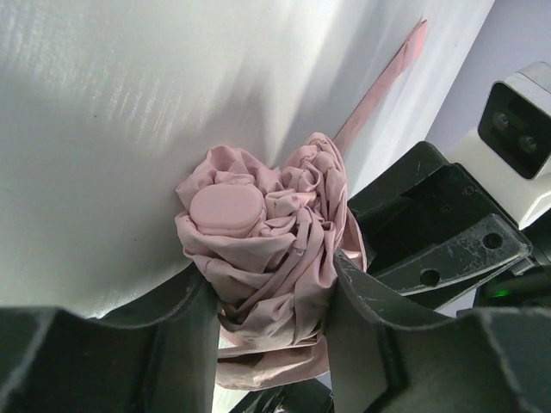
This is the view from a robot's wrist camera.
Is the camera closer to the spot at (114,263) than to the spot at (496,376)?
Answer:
No.
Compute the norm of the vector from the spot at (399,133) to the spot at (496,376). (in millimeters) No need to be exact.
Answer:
413 millimeters.
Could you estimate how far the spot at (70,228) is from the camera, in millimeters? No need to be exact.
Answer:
93 millimeters.
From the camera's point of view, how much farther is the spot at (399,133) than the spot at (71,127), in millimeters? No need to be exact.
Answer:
331 millimeters.
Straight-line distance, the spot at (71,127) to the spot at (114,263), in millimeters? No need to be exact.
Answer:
50 millimeters.
